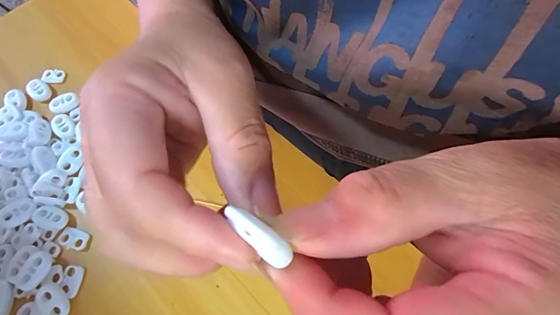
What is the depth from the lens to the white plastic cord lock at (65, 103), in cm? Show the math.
Opposite edges: (48, 107), (78, 99)
Physical size across the line of sight ≈ 2.5 cm
Size in pixels = √((78 − 48)² + (107 − 99)²) = 31 px
Focal length ≈ 340 px
Distance from the camera = focal length × physical size ÷ size in pixels = 340 × 2.5 ÷ 31 = 27.4 cm
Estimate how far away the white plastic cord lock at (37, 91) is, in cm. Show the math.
Opposite edges: (25, 90), (52, 90)
Physical size across the line of sight ≈ 2.1 cm
Size in pixels = 52 − 25 = 27 px
Distance from the camera = focal length × physical size ÷ size in pixels = 340 × 2.1 ÷ 27 = 26.4 cm
